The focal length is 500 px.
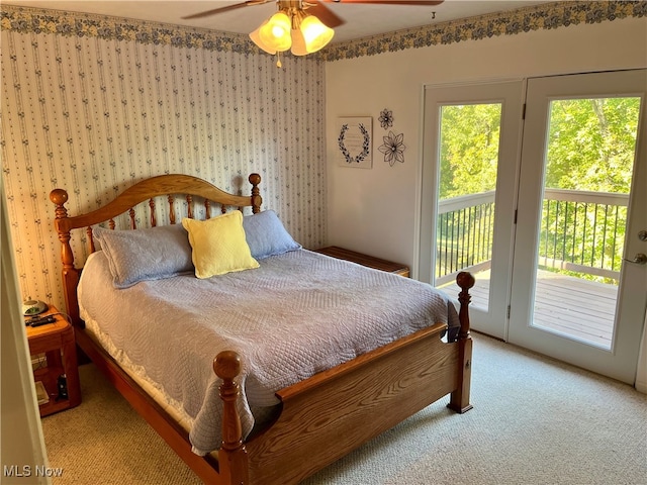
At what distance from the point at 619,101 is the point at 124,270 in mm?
3072

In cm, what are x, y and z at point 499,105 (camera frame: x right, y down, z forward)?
(121, -94, 340)

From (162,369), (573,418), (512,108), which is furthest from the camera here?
(512,108)

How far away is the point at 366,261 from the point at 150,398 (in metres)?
2.25

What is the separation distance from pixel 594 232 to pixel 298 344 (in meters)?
2.11

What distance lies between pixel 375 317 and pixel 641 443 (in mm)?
1540

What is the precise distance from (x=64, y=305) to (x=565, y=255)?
340 cm

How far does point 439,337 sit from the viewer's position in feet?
8.70

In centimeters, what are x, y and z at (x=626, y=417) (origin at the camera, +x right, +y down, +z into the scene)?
(169, 98, 277)

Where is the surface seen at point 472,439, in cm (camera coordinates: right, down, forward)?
(79, 104, 262)

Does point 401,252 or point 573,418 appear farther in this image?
point 401,252

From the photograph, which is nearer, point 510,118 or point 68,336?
point 68,336

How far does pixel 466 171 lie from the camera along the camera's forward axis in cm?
368

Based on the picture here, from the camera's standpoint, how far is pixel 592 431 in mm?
2666

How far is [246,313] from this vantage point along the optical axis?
99.4 inches

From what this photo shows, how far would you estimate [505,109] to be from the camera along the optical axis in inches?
132

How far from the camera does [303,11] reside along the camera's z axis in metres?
1.94

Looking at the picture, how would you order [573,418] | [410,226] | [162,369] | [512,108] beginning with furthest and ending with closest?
[410,226]
[512,108]
[573,418]
[162,369]

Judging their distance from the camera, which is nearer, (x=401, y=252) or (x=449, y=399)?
(x=449, y=399)

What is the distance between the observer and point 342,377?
2.20 meters

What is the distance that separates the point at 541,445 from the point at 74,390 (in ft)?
8.63

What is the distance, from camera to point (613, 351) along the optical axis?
3.12 m

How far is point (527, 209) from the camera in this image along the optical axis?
3371 millimetres
